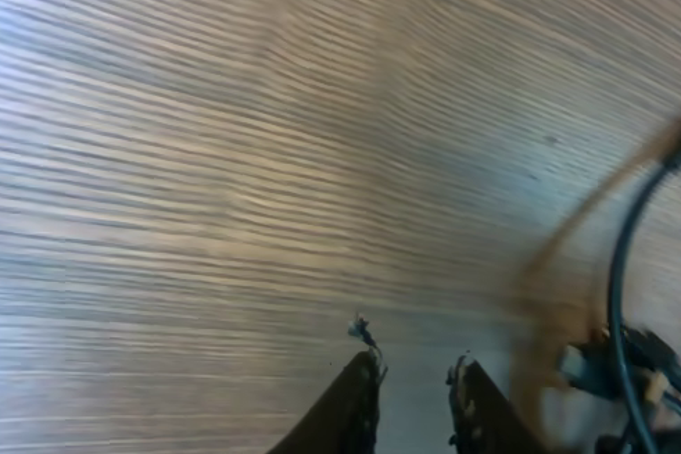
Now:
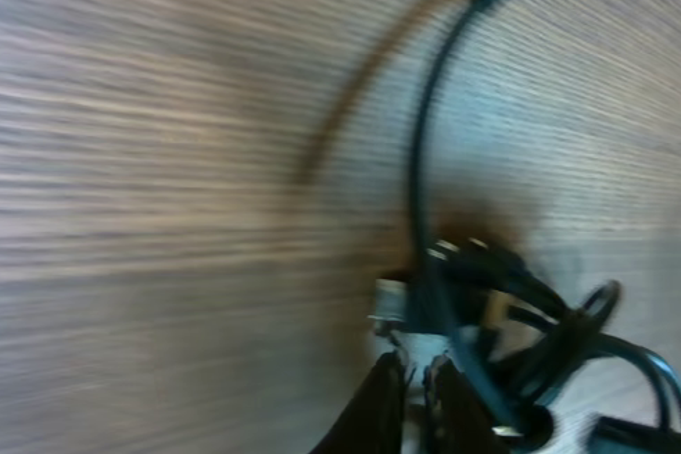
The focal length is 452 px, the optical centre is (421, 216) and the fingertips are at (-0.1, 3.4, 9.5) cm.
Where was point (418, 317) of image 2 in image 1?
[595, 380]
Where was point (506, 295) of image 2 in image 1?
[664, 380]
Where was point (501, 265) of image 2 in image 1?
[662, 354]
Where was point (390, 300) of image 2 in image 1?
[572, 362]
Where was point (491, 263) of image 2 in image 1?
[655, 351]
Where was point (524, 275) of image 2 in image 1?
[678, 368]
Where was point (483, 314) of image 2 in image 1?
[646, 391]
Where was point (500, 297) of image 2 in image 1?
[659, 381]
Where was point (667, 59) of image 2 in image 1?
out of view
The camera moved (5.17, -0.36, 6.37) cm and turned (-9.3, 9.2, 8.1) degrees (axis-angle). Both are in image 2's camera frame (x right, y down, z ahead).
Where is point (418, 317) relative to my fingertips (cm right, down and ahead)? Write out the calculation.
Same point in image 1: (595, 380)
Lens distortion: small
With the camera's turn undone = (595, 380) rotated by (9.3, -9.2, -8.1) degrees = (525, 277)
Shift in x = 525 - 418 = 107 px
Pixels from centre = 525 - 421 = 104 px
Depth = (focal length · move right - pixels from centre · move ahead) / shift = (452 · 5.17 - 104 · 6.37) / 107 = (2336.84 - 662.48) / 107 = 1674.36 / 107 = 15.6 cm
Right of the camera = (x - centre x) · depth / focal length = (418 - 421) · 15.6 / 452 = -0.1 cm
Down from the camera = (y - centre y) · depth / focal length = (317 - 216) · 15.6 / 452 = 3.5 cm
From the fingertips = (right, down, depth) - fingertips = (-0.1, 3.5, 15.6) - (-0.1, 3.4, 9.5) = (0.0, 0.1, 6.1) cm
Would the fingertips close on that exact spot? no
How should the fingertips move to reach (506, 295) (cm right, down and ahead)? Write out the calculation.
Same point in image 1: (664, 380)
Lens distortion: small
With the camera's turn undone = (664, 380) rotated by (9.3, -9.2, -8.1) degrees = (584, 266)
Shift in x = 584 - 506 = 78 px
Pixels from centre = 584 - 421 = 163 px
Depth = (focal length · move right - pixels from centre · move ahead) / shift = (452 · 5.17 - 163 · 6.37) / 78 = (2336.84 - 1038.31) / 78 = 1298.53 / 78 = 16.6 cm
Right of the camera = (x - centre x) · depth / focal length = (506 - 421) · 16.6 / 452 = 3.1 cm
Down from the camera = (y - centre y) · depth / focal length = (295 - 216) · 16.6 / 452 = 2.9 cm
From the fingertips = (right, down, depth) - fingertips = (3.1, 2.9, 16.6) - (-0.1, 3.4, 9.5) = (3.2, -0.5, 7.1) cm
Would the fingertips close on that exact spot? no
